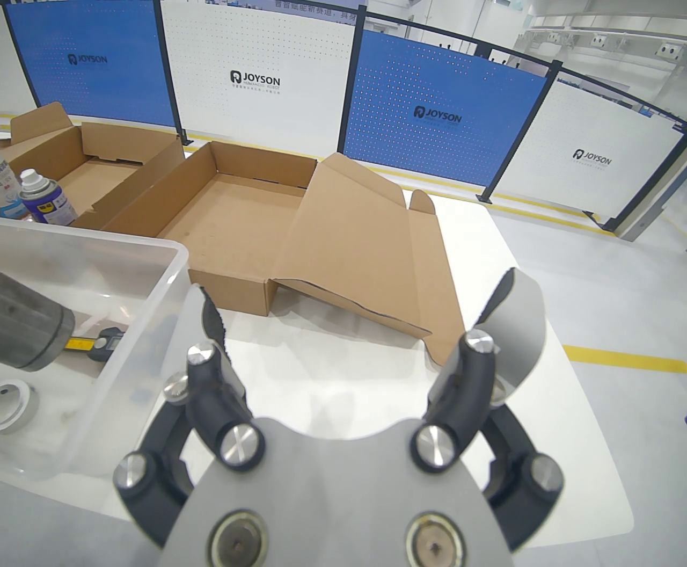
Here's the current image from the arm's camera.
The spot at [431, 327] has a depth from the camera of 34 cm.
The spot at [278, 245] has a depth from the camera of 41 cm.
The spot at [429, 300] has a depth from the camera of 37 cm.
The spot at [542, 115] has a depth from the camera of 193 cm.
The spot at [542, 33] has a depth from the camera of 228 cm.
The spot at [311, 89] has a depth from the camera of 204 cm.
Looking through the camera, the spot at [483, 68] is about 179 cm away.
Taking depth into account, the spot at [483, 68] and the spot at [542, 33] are 136 cm apart.
